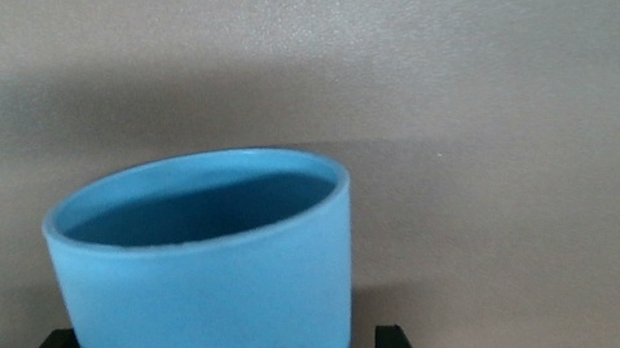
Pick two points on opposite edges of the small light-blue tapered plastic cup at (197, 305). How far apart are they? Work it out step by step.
True size ≈ 7.2 cm
Edges: (66, 305), (350, 305)
Apparent size = 350 - 66 = 284 px
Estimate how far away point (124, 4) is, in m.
0.15
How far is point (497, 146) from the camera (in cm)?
16.2
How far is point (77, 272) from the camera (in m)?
0.11
